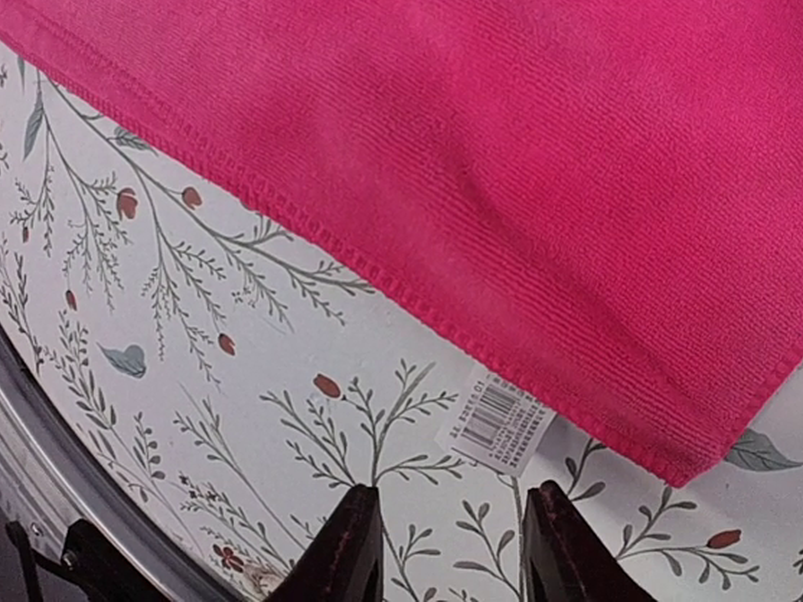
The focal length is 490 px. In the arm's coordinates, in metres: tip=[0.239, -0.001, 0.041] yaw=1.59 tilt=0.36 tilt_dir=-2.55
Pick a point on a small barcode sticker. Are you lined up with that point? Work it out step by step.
Small barcode sticker: pixel (496, 425)
Spot straight below the gripper: (471, 447)
Gap right in the picture ≈ 0.005 m
Gap up in the picture ≈ 0.005 m
Picture right, in the arm's axes = (cos(yaw), sin(yaw)) = (cos(1.59), sin(1.59)) = (-0.019, 1.000)
Picture up, in the arm's axes = (-sin(yaw), cos(yaw)) = (-1.000, -0.019)
Move = gap right × picture right + gap up × picture up = 0.005 × (-0.019, 1.000) + 0.005 × (-1.000, -0.019) = (-0.005, 0.005) m
New position = tip + move = (0.239, -0.001) + (-0.005, 0.005) = (0.234, 0.004) m
Length of the move = √((-0.005)² + 0.005²) = 0.007 m
Lined up (within 0.02 m)? 0.007 < 0.02, so yes
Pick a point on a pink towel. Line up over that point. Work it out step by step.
Pink towel: pixel (603, 137)
Spot straight below the gripper: (471, 447)
Gap right in the picture ≈ 0.030 m
Gap up in the picture ≈ 0.075 m
Picture right, in the arm's axes = (cos(yaw), sin(yaw)) = (cos(1.59), sin(1.59)) = (-0.019, 1.000)
Picture up, in the arm's axes = (-sin(yaw), cos(yaw)) = (-1.000, -0.019)
Move = gap right × picture right + gap up × picture up = 0.030 × (-0.019, 1.000) + 0.075 × (-1.000, -0.019) = (-0.076, 0.029) m
New position = tip + move = (0.239, -0.001) + (-0.076, 0.029) = (0.163, 0.028) m
Length of the move = √((-0.076)² + 0.029²) = 0.081 m
Lined up before moving (within 0.02 m)? 0.081 ≥ 0.02, so no
